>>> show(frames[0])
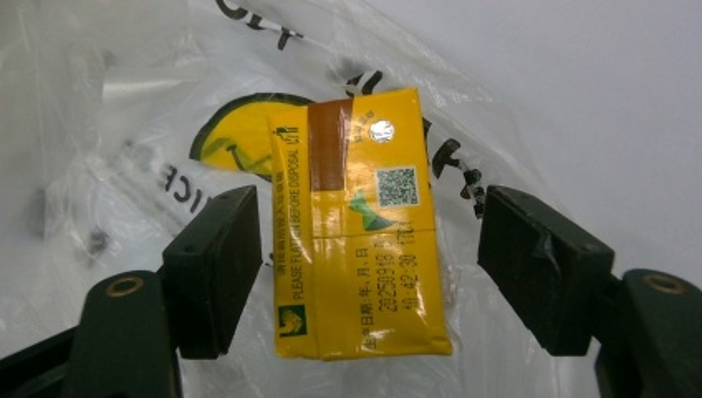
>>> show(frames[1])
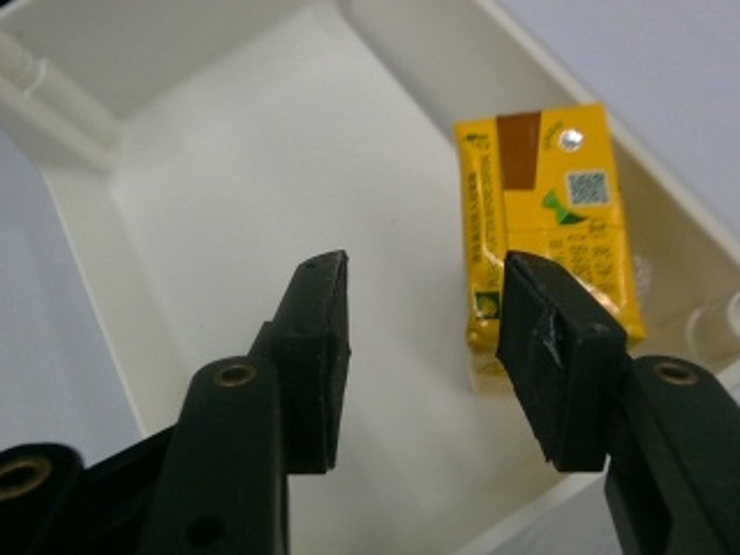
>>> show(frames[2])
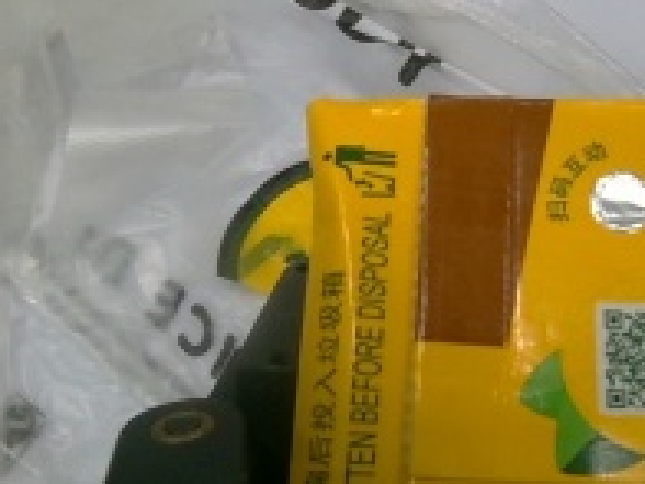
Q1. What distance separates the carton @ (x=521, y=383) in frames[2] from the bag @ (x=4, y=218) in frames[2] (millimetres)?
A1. 205

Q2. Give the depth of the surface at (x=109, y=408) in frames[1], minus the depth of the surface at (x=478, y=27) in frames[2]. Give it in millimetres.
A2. 38

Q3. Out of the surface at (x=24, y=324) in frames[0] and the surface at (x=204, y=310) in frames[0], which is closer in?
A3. surface at (x=204, y=310) in frames[0]

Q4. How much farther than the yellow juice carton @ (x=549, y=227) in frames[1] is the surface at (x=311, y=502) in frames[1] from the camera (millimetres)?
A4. 86

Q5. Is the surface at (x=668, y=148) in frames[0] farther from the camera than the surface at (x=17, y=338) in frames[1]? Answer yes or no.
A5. no

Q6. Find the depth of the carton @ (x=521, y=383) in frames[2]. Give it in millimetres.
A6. 72

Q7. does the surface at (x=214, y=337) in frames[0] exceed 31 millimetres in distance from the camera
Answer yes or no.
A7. yes

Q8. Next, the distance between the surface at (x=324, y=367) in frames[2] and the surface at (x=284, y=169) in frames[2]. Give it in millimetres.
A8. 164

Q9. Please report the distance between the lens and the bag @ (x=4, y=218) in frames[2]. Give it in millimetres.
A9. 240

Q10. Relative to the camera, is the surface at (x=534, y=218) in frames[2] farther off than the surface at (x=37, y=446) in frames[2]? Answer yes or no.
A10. no

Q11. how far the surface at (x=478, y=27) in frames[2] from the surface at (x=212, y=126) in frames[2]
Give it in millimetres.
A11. 90

